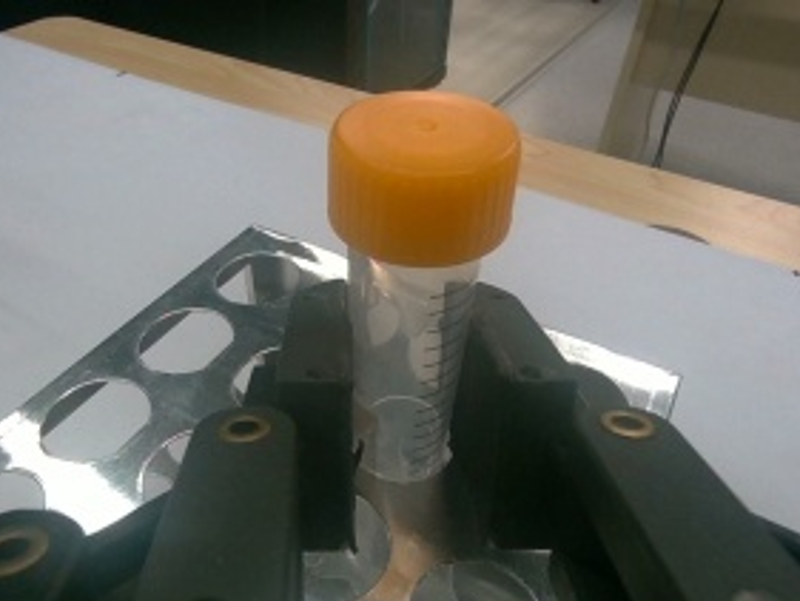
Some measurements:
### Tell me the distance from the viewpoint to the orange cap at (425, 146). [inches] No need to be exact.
2

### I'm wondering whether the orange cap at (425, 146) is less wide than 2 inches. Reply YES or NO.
YES

